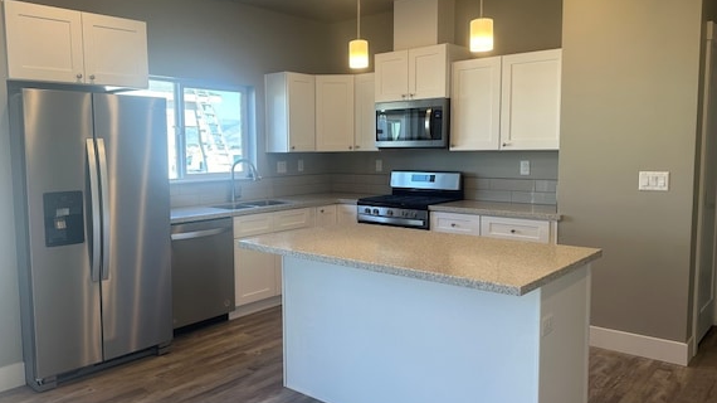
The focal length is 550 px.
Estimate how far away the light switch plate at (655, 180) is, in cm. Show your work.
Opposite edges: (638, 180), (669, 181)
Actual size ≈ 19.6 cm
Size in the image = √((669 - 638)² + (181 - 180)²) = 31 px
Depth = focal length × actual size / size in the image = 550 × 19.6 / 31 = 347.7 cm
